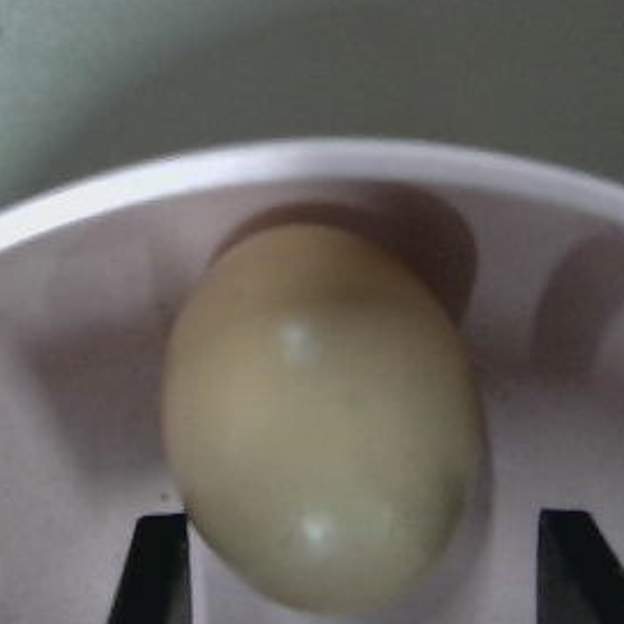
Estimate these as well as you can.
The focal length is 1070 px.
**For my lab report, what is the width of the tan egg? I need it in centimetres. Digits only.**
4.8

